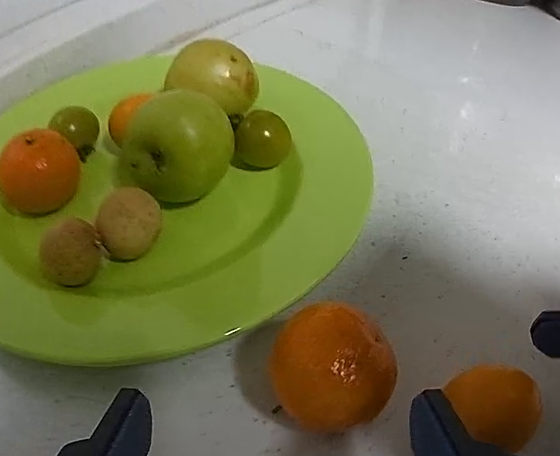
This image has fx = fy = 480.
Operator: Point (235, 316) and point (525, 171): which of them is farther from the lens?
Robot: Point (525, 171).
Operator: Assess if point (450, 143) is at a larger distance from the camera than point (145, 191). Reply YES or NO.
Robot: YES.
Operator: In the actual world, point (236, 295) is how far from point (450, 143)? Round it.
Robot: About 17 cm.
Operator: Point (547, 347) is how far from the camera? Round it.
Robot: About 15 cm.
